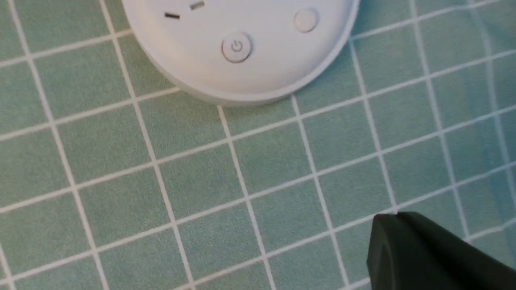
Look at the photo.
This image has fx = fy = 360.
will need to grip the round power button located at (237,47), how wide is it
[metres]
around 0.015 m

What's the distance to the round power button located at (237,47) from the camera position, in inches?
around 7.4 in

